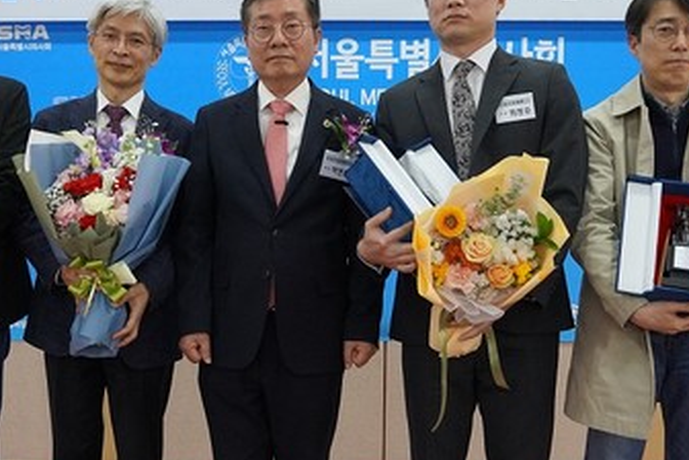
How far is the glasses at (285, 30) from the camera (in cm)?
231.4
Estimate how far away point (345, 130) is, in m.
2.210
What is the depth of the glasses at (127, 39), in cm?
241.3
